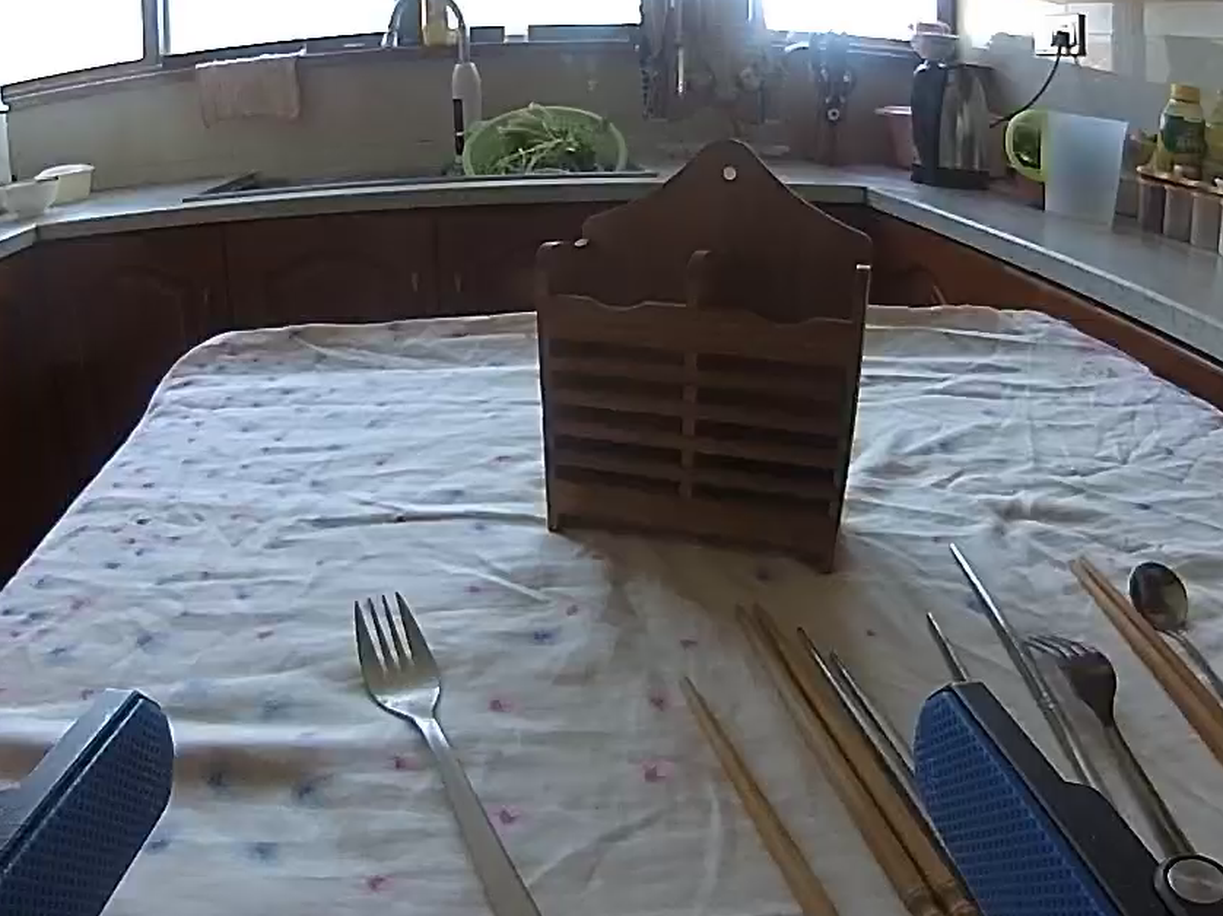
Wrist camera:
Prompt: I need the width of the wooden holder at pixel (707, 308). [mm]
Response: 144

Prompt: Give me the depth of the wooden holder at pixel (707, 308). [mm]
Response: 378

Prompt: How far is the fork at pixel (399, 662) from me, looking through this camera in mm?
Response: 337

